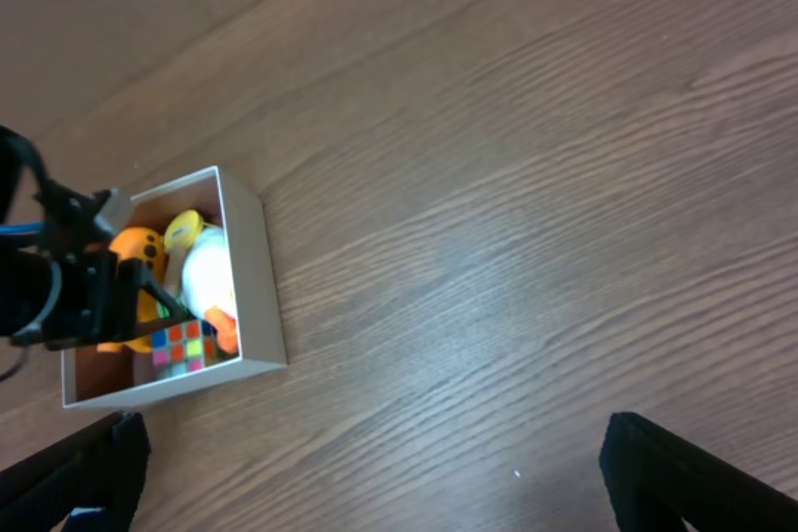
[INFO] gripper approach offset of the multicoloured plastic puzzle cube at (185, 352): 31 cm
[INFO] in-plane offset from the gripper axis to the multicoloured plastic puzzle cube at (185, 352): left by 18 cm / down by 20 cm
